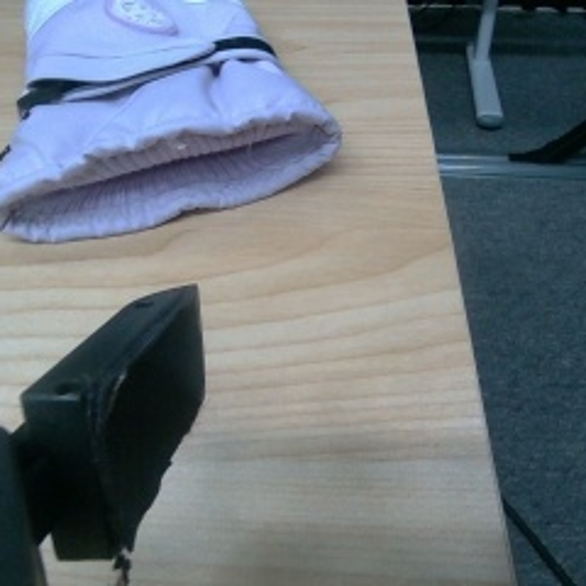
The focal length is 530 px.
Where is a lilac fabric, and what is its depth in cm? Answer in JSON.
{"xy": [184, 128], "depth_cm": 17.0}
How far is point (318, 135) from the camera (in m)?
0.194
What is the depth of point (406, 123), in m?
0.239
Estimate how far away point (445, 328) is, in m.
0.157
